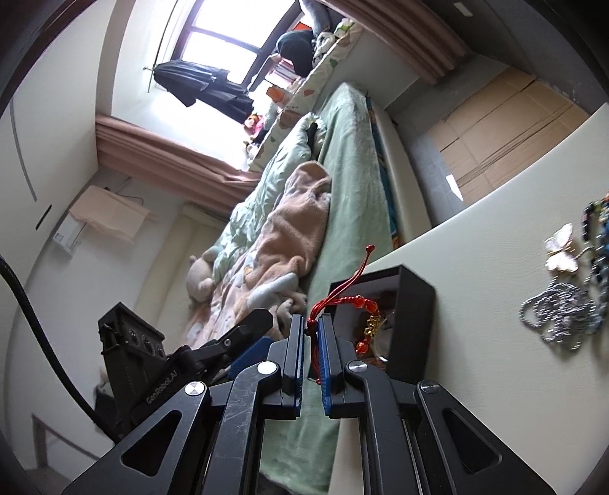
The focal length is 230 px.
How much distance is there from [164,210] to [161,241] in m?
0.364

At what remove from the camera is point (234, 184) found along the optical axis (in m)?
1.913

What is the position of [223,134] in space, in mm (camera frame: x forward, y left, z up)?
(2042, 872, 1312)

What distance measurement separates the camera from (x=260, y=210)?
96.7 centimetres

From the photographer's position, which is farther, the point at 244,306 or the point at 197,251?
the point at 197,251

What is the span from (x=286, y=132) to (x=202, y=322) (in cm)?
149.2

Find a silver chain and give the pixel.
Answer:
[556, 316]

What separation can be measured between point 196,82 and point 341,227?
2017mm

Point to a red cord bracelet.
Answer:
(362,303)

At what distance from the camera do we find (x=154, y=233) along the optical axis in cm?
206.1

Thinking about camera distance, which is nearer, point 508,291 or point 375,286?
point 508,291

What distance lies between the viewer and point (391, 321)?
23.1 cm

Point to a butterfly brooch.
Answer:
(560,251)

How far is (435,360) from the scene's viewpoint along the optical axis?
17.5 cm

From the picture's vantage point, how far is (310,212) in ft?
1.623

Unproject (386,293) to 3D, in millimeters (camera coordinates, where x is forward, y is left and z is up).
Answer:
(243, -84, -34)

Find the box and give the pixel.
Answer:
(415, 324)

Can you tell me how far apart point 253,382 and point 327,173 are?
24.30 inches

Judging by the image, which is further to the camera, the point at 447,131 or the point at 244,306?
the point at 447,131

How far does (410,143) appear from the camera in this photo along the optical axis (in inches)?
42.87

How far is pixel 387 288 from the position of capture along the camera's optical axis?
0.237 meters
